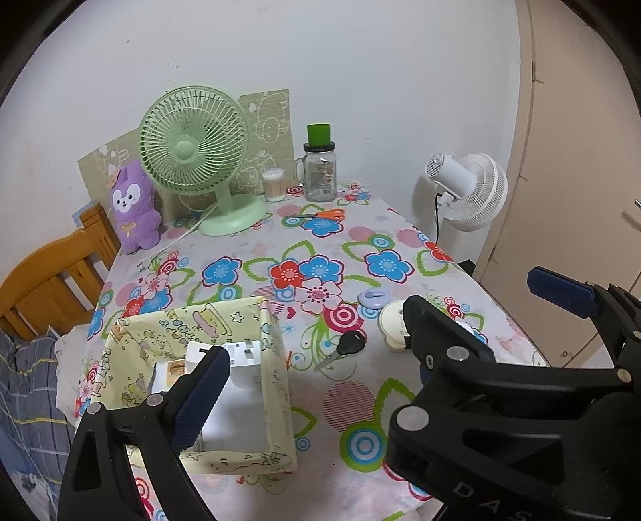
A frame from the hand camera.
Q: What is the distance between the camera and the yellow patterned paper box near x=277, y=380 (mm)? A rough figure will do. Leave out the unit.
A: 186
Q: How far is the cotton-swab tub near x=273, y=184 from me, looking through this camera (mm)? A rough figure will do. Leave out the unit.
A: 576
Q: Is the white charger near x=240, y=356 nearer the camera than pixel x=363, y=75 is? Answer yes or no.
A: yes
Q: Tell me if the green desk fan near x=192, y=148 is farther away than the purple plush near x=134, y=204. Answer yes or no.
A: no
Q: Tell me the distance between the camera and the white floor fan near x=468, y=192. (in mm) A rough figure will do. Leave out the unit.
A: 664
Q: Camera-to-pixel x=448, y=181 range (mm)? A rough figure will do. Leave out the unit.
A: 652
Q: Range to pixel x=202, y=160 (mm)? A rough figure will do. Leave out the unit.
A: 350
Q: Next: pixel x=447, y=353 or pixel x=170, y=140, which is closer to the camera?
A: pixel x=447, y=353
